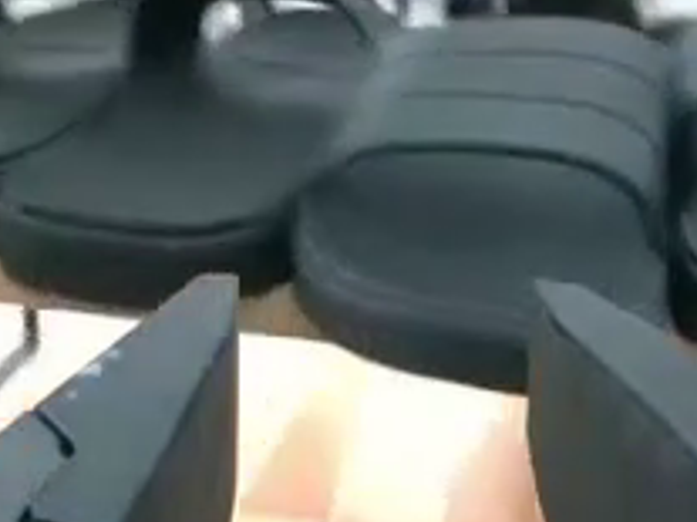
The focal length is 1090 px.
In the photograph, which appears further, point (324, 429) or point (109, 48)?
point (324, 429)

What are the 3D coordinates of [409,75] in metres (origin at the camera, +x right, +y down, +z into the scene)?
(0.016, -0.052, 0.299)

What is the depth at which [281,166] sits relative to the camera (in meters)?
0.316

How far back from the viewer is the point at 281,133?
1.131 feet

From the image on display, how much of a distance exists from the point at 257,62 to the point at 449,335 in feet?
0.743

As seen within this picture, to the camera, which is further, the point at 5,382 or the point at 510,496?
the point at 5,382

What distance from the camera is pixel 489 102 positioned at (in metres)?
0.282

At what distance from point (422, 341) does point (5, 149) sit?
0.148m

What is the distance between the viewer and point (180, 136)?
1.113 ft

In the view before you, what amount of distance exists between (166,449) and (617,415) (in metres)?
0.034

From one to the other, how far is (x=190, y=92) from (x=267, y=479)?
6.90 inches

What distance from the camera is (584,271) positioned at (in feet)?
0.822

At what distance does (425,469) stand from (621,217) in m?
0.236

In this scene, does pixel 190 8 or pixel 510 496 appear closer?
pixel 190 8

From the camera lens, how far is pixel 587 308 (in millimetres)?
99

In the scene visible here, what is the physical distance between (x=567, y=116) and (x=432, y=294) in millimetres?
67

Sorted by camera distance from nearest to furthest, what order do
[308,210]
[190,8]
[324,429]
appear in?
1. [308,210]
2. [190,8]
3. [324,429]

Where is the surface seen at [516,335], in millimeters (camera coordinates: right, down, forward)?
(34, 15, 229)

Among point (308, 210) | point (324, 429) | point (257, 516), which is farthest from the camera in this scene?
point (324, 429)

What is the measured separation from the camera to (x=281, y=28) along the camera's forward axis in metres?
0.468

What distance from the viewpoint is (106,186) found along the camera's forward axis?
291 millimetres

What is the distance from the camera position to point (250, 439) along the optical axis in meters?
0.494

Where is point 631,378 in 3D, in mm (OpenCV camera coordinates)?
(21, 8, 83)
